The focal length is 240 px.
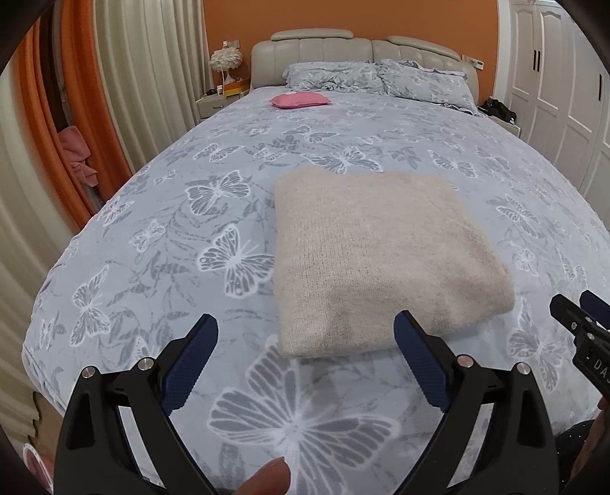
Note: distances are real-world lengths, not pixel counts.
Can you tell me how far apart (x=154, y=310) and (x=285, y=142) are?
478mm

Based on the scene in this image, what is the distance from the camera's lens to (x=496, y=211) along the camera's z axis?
332 millimetres

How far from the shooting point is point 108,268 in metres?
0.28

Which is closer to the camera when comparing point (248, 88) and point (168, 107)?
point (168, 107)

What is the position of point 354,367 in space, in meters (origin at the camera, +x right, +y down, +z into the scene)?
(0.044, 0.107, 0.186)

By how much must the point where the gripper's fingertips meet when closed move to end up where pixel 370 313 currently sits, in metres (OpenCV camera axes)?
(0.049, 0.014, 0.033)

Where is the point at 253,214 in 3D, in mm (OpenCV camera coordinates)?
(-75, -49, 342)

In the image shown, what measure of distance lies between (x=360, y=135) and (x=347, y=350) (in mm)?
573

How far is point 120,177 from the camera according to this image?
3.186ft

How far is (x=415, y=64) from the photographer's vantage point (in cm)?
110.1

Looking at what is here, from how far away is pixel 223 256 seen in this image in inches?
11.19

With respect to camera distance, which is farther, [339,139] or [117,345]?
[339,139]

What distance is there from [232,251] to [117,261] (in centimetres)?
20.3

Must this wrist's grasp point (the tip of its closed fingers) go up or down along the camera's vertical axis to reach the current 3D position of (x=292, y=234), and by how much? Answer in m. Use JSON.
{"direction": "up", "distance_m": 0.046}

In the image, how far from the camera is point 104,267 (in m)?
0.28

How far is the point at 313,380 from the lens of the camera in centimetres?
18.0

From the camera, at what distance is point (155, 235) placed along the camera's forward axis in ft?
1.05

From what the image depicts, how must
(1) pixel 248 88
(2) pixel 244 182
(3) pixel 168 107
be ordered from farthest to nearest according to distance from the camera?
1. (1) pixel 248 88
2. (3) pixel 168 107
3. (2) pixel 244 182

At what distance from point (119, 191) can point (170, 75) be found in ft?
4.45

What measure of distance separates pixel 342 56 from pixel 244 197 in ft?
5.29

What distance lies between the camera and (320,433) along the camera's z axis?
0.474 ft

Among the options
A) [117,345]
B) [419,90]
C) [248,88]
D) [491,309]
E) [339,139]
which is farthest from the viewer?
[248,88]

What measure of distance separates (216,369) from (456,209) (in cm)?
30.3

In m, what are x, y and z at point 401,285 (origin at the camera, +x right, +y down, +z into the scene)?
(0.075, 0.030, 0.168)

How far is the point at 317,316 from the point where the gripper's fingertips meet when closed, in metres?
0.04

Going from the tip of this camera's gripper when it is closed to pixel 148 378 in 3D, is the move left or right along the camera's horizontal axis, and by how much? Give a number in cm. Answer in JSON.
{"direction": "left", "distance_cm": 5.3}

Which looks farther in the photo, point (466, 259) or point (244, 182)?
point (244, 182)
